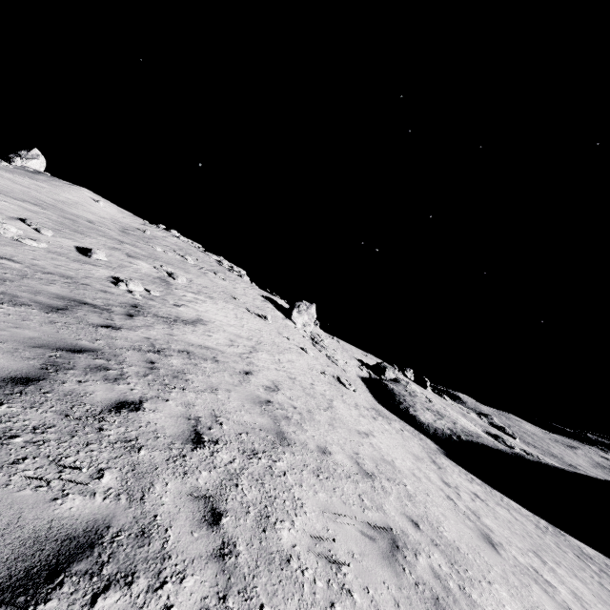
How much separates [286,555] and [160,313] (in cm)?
1058

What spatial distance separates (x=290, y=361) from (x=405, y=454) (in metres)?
7.96

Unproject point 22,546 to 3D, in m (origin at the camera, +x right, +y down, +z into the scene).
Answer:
(-1.83, 1.57, 1.98)

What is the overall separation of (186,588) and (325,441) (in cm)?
532

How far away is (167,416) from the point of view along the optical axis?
438 cm

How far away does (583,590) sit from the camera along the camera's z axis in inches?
288

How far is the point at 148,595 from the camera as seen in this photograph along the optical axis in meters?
2.05

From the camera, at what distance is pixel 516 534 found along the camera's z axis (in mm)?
9156

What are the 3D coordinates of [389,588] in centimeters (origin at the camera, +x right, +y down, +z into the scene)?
(93, 311, 335)

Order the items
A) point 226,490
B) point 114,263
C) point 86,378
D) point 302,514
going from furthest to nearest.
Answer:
point 114,263 > point 86,378 > point 302,514 > point 226,490

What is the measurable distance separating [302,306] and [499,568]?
29.2m

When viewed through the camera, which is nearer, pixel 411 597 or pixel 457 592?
pixel 411 597

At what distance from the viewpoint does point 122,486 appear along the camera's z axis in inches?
111

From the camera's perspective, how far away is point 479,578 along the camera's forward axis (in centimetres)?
472

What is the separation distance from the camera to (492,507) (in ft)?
37.7

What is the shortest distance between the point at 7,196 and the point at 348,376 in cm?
2493

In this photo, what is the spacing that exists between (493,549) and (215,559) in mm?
6664

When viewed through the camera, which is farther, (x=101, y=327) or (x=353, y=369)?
(x=353, y=369)

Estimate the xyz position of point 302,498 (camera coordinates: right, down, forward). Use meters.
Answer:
(-0.03, 2.66, 4.18)

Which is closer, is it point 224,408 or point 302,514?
point 302,514

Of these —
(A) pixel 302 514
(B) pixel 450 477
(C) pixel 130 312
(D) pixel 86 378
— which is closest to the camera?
(A) pixel 302 514

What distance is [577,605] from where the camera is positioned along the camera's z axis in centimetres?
591

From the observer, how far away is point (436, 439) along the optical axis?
898 inches
